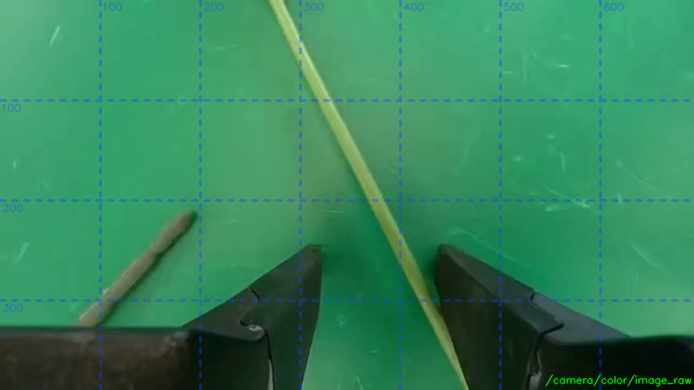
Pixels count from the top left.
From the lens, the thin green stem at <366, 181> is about 107 millimetres away.
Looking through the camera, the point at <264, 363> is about 59 millimetres away.
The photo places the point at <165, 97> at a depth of 111 millimetres.
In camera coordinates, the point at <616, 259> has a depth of 104 millimetres.
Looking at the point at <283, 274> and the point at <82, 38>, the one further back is the point at <82, 38>.
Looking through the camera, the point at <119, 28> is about 113 millimetres away.
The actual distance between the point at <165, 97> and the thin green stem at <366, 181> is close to 69 millimetres.
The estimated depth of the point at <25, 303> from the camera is 110 millimetres.
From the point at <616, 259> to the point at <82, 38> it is 181 millimetres.
